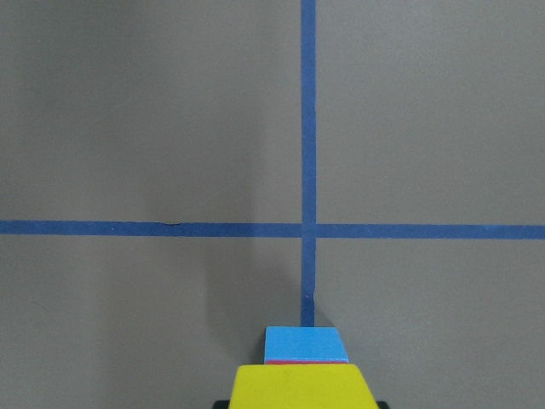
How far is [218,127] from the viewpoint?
270 mm

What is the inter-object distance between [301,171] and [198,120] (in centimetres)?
7.8

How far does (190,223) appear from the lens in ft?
0.904

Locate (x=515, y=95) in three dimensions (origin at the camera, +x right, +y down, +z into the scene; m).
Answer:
(0.165, -0.075, 0.267)

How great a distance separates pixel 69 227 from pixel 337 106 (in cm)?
20.4

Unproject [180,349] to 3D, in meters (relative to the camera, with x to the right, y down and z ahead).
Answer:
(-0.066, 0.103, 0.283)

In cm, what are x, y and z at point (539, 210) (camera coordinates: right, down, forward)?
(18.5, 0.3, 27.3)

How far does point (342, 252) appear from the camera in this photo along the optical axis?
0.277 metres

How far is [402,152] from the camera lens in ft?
0.888

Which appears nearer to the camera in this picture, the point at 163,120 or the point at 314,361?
the point at 314,361

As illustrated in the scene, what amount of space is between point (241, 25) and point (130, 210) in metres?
0.147

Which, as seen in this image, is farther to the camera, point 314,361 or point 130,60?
point 130,60

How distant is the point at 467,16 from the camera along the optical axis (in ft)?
0.863

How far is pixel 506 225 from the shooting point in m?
0.274

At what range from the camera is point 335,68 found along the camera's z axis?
0.266m

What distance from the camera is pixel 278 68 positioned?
0.874 feet

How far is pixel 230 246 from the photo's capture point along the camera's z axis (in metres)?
0.277

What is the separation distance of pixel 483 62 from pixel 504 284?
154 mm

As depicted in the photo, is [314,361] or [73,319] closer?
[314,361]

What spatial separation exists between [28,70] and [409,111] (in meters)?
0.260

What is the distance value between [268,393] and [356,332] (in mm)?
149
